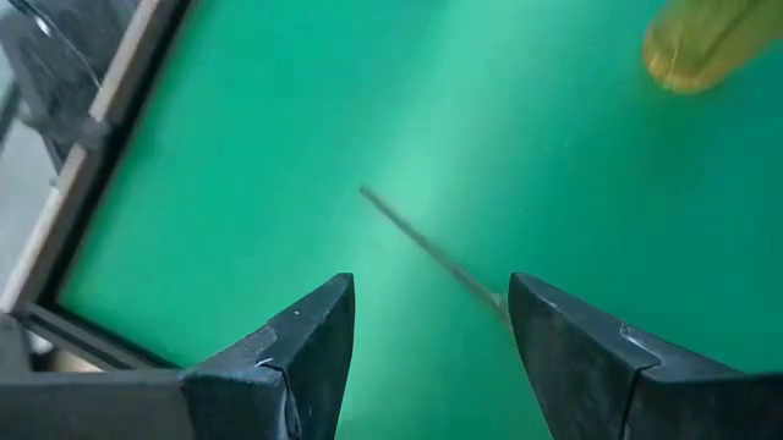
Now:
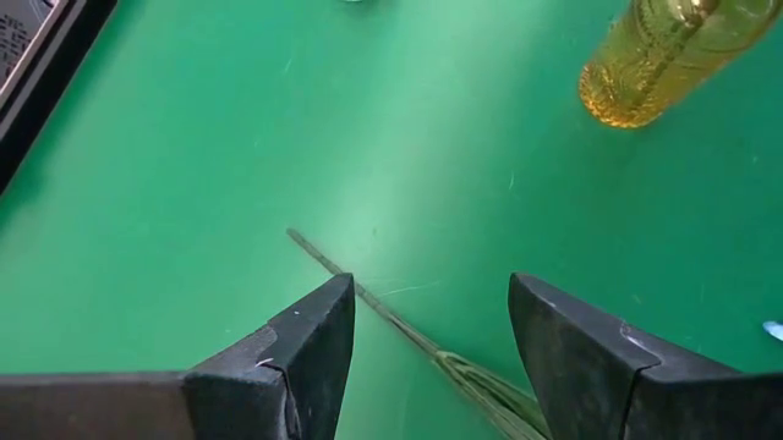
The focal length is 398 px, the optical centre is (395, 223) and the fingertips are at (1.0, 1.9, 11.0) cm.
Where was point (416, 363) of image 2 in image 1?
[473, 304]
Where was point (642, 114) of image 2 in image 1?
[704, 78]
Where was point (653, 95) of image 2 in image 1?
[715, 60]
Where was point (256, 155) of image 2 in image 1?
[330, 120]
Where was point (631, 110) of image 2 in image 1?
[693, 74]
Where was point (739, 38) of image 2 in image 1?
out of view
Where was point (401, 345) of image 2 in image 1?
[460, 288]
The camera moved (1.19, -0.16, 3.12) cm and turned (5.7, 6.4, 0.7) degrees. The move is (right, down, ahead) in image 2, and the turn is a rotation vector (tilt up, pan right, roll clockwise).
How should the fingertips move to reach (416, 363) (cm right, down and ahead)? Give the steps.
Match in image 1: (473, 304)
Lens distortion: small, but the point shifts too little to triangulate reliably
Estimated depth ≈ 24.3 cm
Right of the camera = (x - centre x) × depth / focal length = (416 - 395) × 24.3 / 398 = 1.3 cm
Down from the camera = (y - centre y) × depth / focal length = (363 - 223) × 24.3 / 398 = 8.5 cm
From the fingertips = (right, down, depth) - fingertips = (1.3, 8.5, 24.3) - (1.0, 1.9, 11.0) = (0.3, 6.6, 13.3) cm
Between the fingers? no
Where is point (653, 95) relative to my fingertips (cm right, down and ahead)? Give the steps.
Match in image 1: (715, 60)
Lens distortion: small, but the point shifts too little to triangulate reliably
Estimated depth ≈ 23.4 cm
Right of the camera ≈ 15.4 cm
Down from the camera ≈ -7.6 cm
From the fingertips = (right, down, depth) - fingertips = (15.4, -7.6, 23.4) - (1.0, 1.9, 11.0) = (14.4, -9.5, 12.4) cm
Between the fingers? no
